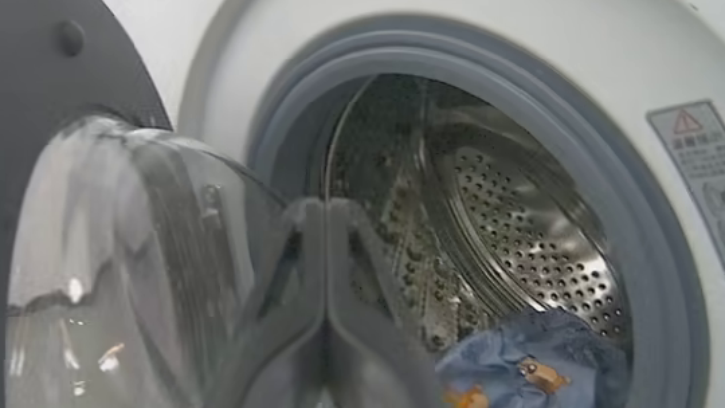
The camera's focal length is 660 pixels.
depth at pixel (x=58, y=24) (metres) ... 0.250
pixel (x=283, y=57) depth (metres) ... 0.402
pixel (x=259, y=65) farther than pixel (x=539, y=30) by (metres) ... 0.117
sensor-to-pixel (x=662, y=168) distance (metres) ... 0.293
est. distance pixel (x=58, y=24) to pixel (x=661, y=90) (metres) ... 0.250
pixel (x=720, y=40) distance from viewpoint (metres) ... 0.257
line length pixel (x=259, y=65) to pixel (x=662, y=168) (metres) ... 0.244
